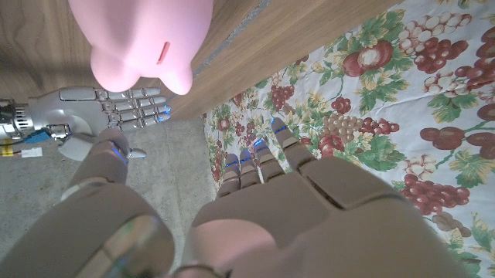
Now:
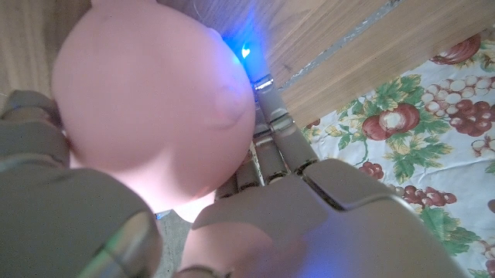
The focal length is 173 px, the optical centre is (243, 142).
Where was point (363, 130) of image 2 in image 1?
[343, 66]
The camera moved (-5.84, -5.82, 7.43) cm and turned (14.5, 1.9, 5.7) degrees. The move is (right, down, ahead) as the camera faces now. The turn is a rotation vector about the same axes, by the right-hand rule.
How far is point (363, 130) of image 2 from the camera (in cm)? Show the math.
Match in image 1: (343, 66)
Lens distortion: small, but non-square pixels can throw off triangulation
Depth ≈ 41.6 cm
